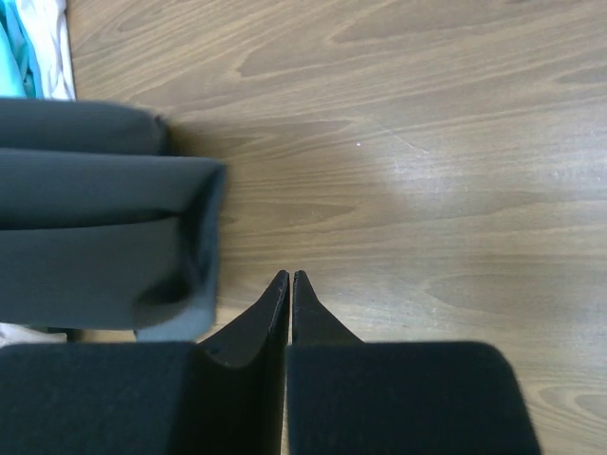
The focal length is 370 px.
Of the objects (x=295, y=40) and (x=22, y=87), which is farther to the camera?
(x=22, y=87)

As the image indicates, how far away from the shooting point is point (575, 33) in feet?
0.750

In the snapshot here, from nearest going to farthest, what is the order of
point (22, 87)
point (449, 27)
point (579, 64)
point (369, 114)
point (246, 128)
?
point (579, 64) < point (449, 27) < point (369, 114) < point (246, 128) < point (22, 87)

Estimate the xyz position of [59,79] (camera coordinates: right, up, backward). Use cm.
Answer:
(-35.0, 21.3, -52.1)

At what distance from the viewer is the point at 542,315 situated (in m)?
0.251

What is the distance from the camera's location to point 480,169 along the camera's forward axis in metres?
0.263

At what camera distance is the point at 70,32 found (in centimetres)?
52.7

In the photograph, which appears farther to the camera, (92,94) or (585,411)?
(92,94)

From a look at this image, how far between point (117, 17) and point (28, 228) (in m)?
0.347

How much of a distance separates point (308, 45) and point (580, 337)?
0.305 metres

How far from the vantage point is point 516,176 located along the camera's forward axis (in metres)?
0.252

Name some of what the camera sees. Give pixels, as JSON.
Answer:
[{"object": "grey shirt", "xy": [96, 238]}]

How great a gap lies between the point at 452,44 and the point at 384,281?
0.186 m

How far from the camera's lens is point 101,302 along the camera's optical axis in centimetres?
27.3

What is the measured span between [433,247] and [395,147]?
0.084 meters

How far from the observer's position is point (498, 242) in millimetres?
261

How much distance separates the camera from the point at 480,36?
25.6cm

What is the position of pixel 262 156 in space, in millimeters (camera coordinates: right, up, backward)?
(-43, 71, -364)
